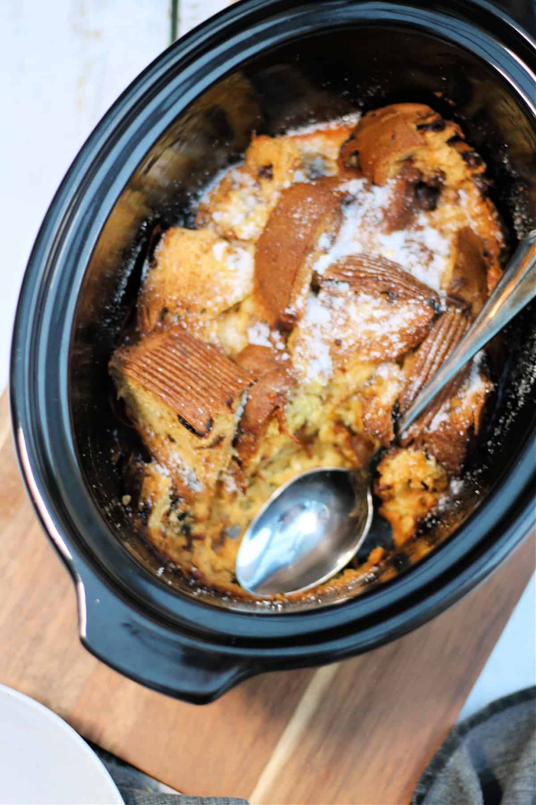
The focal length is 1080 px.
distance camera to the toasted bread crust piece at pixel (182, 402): 0.49 m
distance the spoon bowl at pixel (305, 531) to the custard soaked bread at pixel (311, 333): 0.10 m
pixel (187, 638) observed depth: 0.45 m
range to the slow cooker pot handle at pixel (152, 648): 0.44 m
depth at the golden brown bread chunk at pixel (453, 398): 0.51 m
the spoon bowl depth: 0.53 m
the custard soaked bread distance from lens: 0.51 m
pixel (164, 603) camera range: 0.45 m
